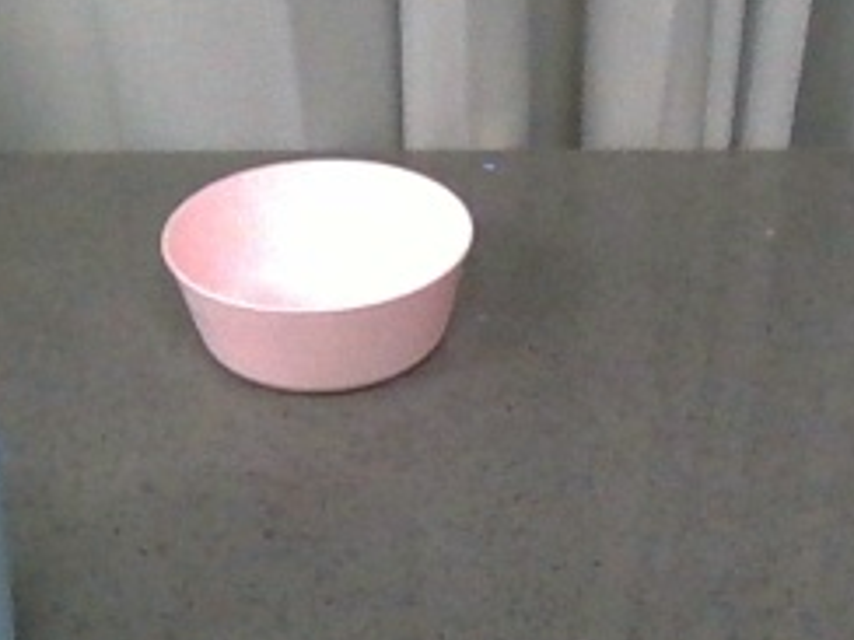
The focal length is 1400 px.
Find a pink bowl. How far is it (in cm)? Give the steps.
Pixel: (316, 267)
Endpoints: (173, 276), (456, 276)
Size in pixels = 456 - 173 = 283 px
Physical size ~ 11.3 cm
Depth = focal length * physical size / size in pixels = 1400 * 11.3 / 283 = 55.9 cm
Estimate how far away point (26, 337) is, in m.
0.57
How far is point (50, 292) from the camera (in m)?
0.60
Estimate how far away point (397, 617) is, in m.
0.43
